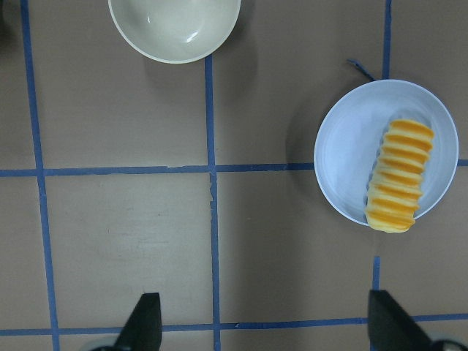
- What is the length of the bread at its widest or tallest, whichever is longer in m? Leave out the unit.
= 0.148
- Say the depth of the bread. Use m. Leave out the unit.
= 0.438
